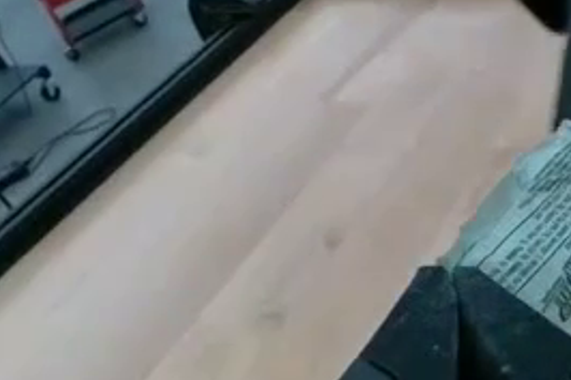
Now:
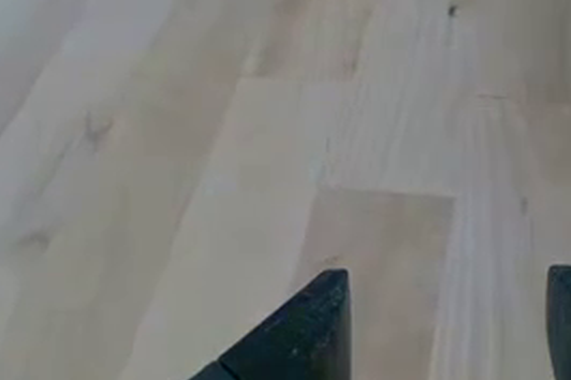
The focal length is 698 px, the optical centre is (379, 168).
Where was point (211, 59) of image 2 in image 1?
[430, 195]
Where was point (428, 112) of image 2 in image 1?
out of view
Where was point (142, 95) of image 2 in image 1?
[372, 217]
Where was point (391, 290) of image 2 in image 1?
out of view
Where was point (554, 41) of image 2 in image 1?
out of view
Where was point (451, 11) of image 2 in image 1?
out of view
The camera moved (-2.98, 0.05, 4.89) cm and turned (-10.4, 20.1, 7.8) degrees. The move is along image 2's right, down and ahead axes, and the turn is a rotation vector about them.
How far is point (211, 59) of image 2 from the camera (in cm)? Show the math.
In image 1: (430, 195)
Lens distortion: small
Corrected for the turn = (430, 195) rotated by (10.4, -20.1, -7.8) degrees = (174, 75)
Disparity in x = 174 - 211 = -37 px
Pixels from centre = 174 - 379 = -205 px
Depth = (focal length * move right - pixels from centre * move ahead) / disparity = (698 * (-2.98) - (-205) * 4.89) / (-37) = (-2080.04 - (-1002.45)) / (-37) = -1077.59 / (-37) = 29.1 cm
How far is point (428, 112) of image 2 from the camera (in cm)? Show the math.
In image 1: out of view, so can't triangulate
Depth: about 26.1 cm
